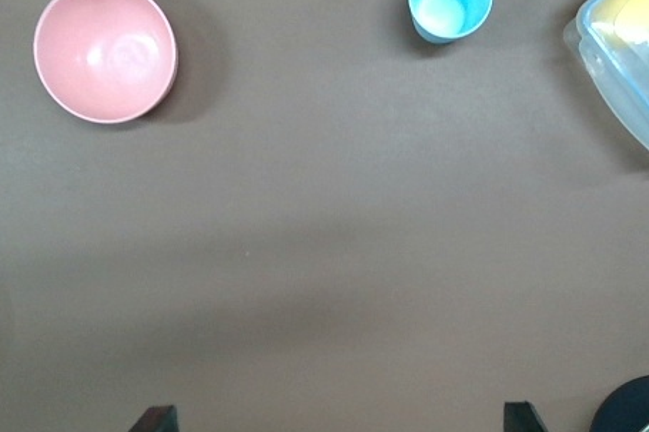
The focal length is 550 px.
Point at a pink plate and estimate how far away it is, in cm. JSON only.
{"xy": [106, 47], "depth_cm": 57.2}
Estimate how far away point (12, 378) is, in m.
0.618
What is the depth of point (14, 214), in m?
0.601
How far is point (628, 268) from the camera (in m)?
0.616
